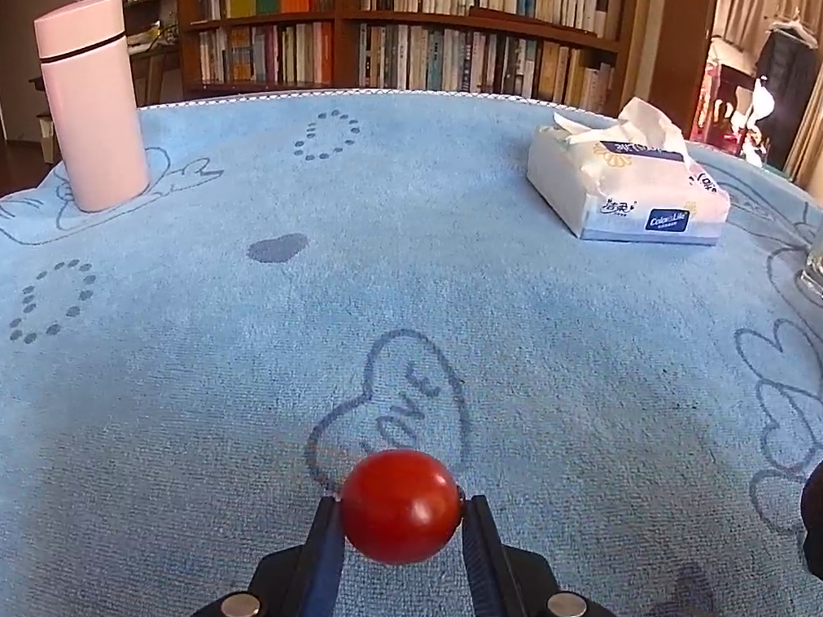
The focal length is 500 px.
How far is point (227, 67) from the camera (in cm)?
153.0
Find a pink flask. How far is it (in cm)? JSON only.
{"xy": [80, 38], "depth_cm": 21.1}
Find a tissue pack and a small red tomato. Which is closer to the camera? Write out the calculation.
Tissue pack: pixel (627, 182), depth ≈ 26.6 cm
Small red tomato: pixel (400, 501), depth ≈ 10.9 cm
Compare the depths: 10.9 < 26.6
Closer: small red tomato
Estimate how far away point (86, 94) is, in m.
0.244
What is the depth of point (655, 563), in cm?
14.5
